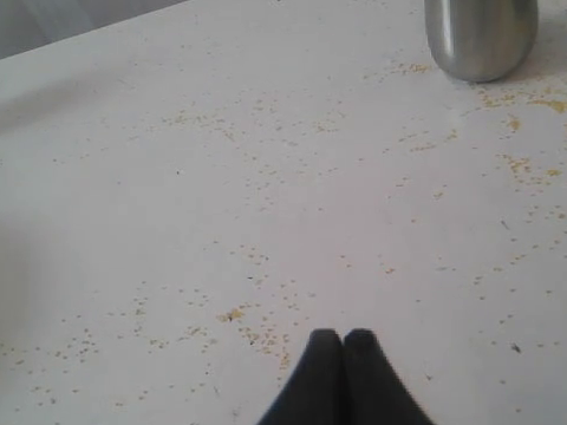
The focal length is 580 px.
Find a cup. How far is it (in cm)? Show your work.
Location: (480, 15)
Edge pixels: (425, 21), (538, 21)
Size in the image = 538 - 425 = 113 px
Actual size ~ 7.2 cm
Distance = focal length * actual size / size in the image = 580 * 7.2 / 113 = 37.0 cm
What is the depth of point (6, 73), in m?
0.649
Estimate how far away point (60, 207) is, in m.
0.426
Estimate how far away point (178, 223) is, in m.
0.378
